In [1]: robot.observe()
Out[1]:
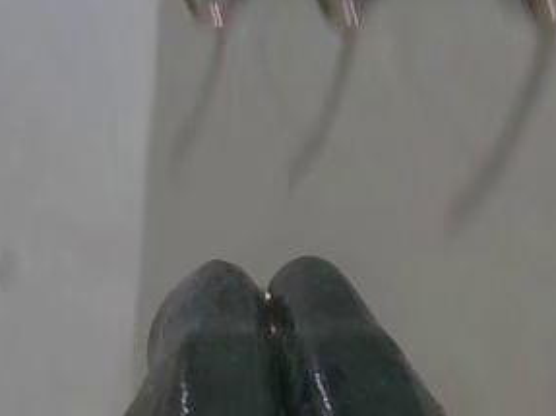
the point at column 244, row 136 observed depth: 26 cm
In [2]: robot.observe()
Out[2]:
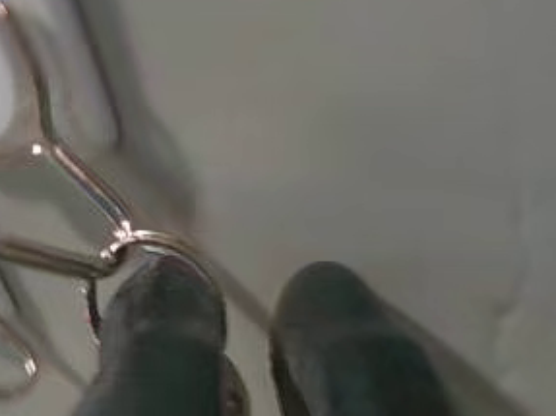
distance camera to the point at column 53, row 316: 15 cm
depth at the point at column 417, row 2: 8 cm
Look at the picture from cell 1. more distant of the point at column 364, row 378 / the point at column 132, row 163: The point at column 132, row 163
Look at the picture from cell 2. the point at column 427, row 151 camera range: 9 cm
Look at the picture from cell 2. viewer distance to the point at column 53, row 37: 10 cm
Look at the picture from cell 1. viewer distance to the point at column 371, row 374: 7 cm
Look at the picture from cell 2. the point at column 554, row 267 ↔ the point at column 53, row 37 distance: 7 cm
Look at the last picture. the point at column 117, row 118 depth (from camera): 11 cm
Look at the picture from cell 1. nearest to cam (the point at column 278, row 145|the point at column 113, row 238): The point at column 278, row 145
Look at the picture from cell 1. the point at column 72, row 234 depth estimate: 35 cm
